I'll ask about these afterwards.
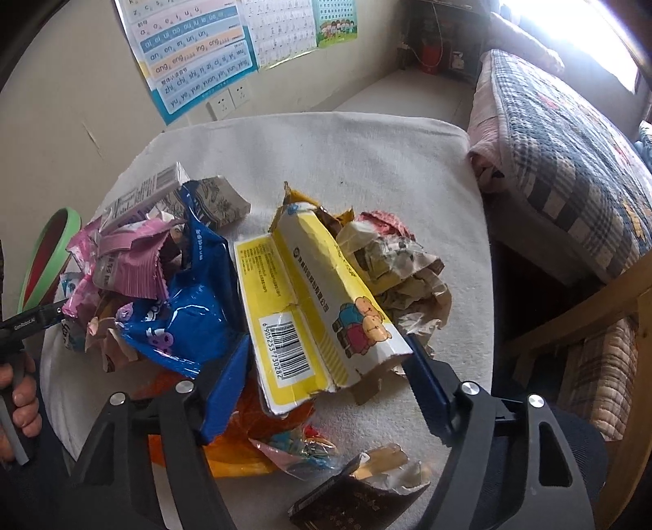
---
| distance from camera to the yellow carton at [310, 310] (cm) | 12 |
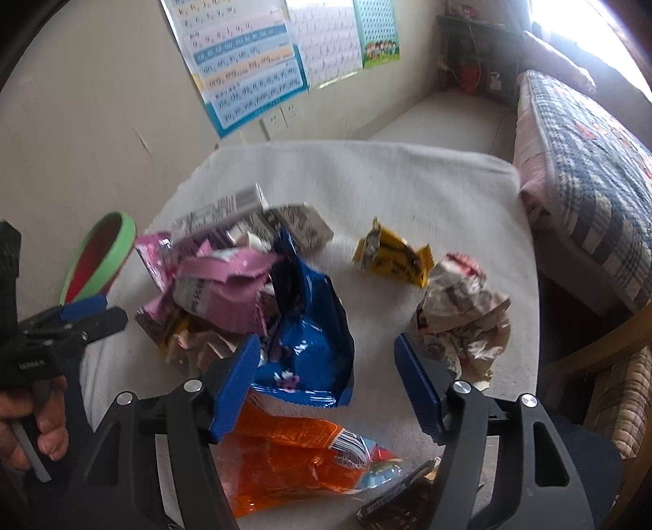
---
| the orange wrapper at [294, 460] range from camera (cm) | 11 |
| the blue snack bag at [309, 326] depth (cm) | 14 |
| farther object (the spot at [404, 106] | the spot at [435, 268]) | spot at [404, 106] |
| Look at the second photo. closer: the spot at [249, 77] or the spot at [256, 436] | spot at [256, 436] |
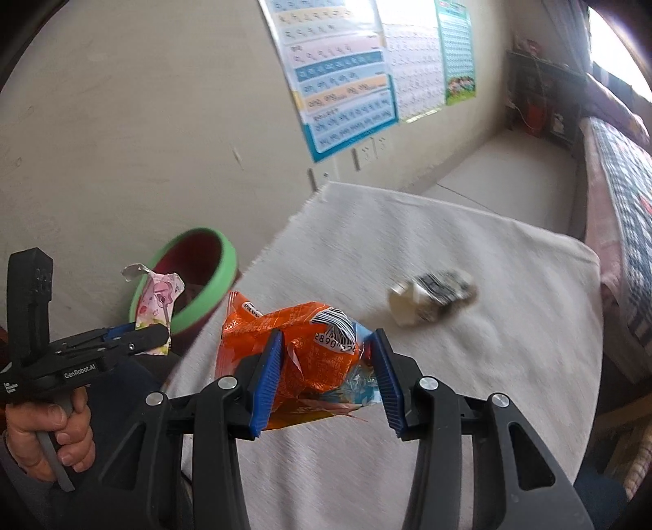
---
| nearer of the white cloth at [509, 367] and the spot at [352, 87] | white cloth at [509, 367] |
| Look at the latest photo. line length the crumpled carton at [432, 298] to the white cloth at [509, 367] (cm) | 12 |
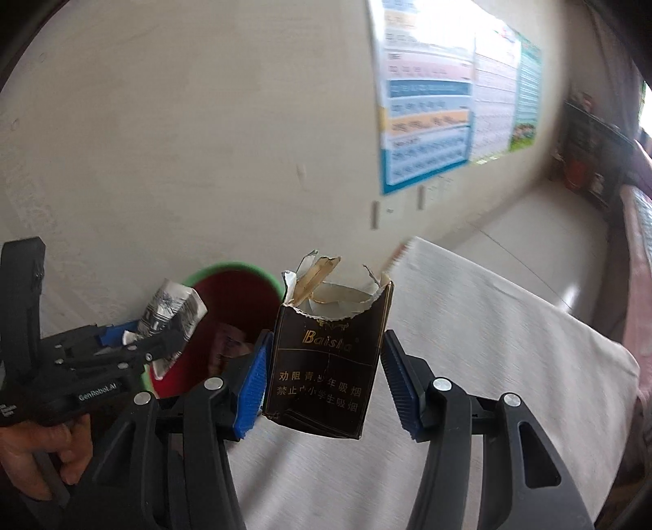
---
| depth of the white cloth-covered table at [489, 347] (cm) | 26 |
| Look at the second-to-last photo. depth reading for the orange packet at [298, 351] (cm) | 11 |
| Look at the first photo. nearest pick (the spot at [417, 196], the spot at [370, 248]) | spot at [370, 248] |
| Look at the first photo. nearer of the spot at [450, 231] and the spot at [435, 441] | spot at [435, 441] |
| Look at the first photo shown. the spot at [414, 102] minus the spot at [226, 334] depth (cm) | 105 |
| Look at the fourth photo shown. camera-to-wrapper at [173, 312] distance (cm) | 16 |
